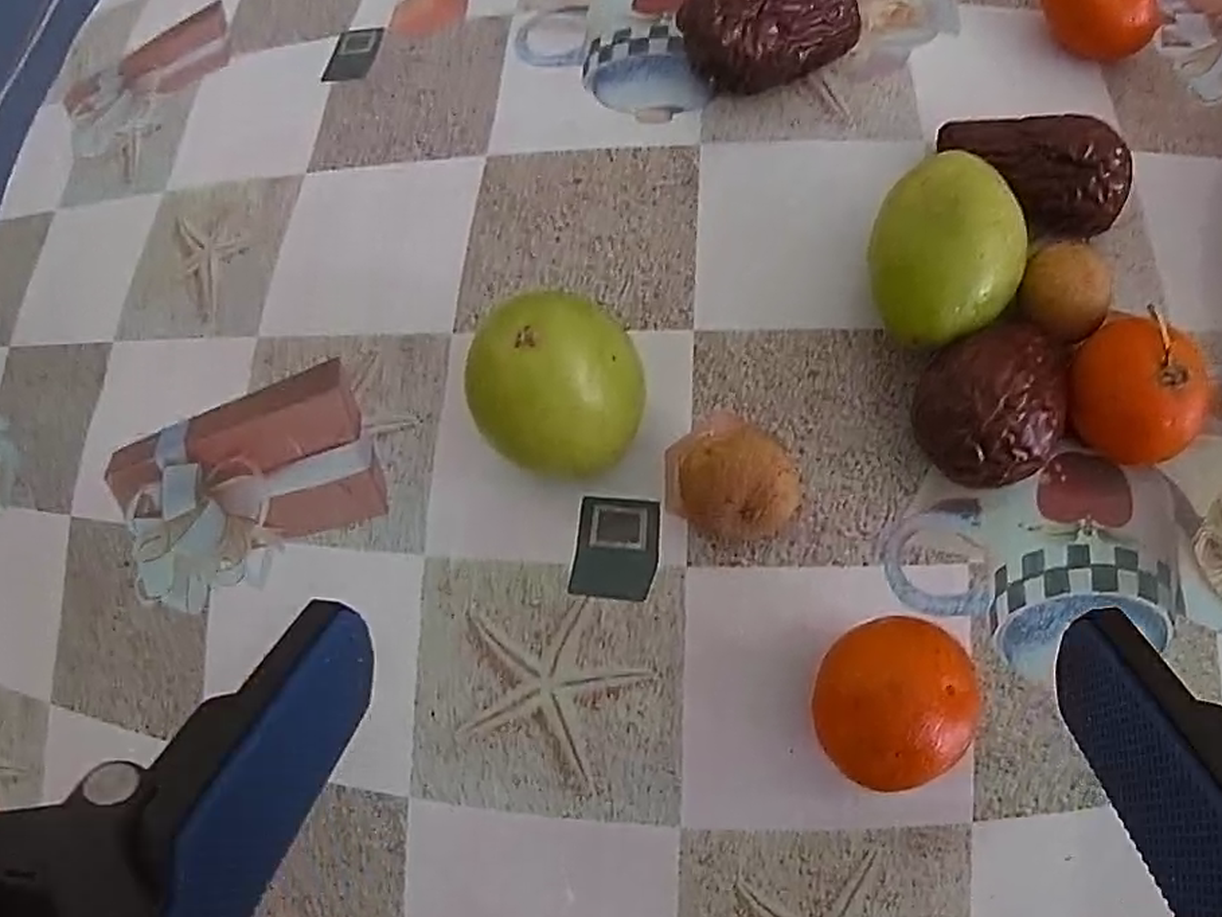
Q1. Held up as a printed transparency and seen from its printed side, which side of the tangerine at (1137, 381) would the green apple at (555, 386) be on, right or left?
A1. left

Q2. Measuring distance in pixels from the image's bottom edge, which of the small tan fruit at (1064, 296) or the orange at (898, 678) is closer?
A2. the orange

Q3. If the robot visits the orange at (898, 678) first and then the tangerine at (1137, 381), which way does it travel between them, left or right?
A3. right

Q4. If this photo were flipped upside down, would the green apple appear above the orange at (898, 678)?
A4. no

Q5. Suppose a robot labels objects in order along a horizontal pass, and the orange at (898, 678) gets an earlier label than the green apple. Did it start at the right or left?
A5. right

